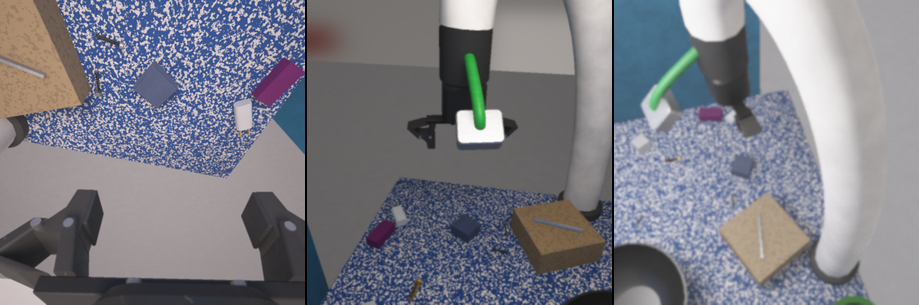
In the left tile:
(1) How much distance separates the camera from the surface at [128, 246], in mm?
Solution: 2559 mm.
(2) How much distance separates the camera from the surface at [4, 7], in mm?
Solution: 170 mm.
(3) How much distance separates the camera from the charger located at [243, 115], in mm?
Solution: 277 mm.
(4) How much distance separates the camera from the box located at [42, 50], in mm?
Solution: 193 mm.
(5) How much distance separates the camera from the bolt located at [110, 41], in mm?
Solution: 225 mm.
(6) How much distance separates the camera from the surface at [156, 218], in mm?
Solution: 2089 mm.
